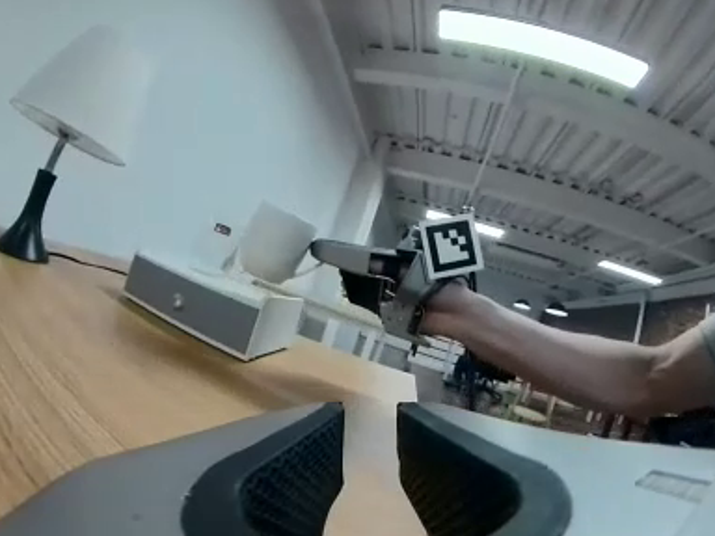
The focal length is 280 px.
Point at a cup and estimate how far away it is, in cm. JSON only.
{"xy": [274, 239], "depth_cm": 30.7}
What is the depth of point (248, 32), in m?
1.24
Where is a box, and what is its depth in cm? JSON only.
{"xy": [211, 309], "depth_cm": 32.7}
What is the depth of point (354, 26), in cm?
193.1
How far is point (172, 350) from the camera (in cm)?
26.4
